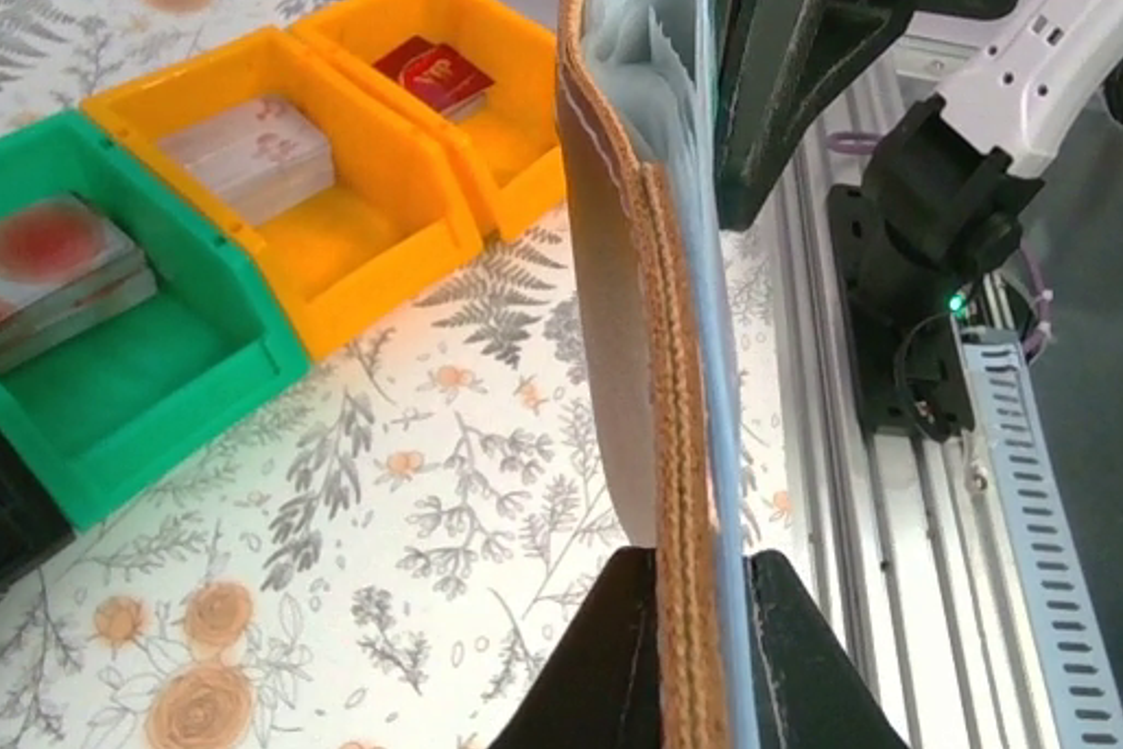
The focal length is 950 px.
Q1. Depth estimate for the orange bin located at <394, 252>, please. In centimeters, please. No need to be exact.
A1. About 51 centimeters from the camera.

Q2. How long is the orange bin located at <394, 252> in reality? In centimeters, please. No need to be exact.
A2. That's around 18 centimeters.

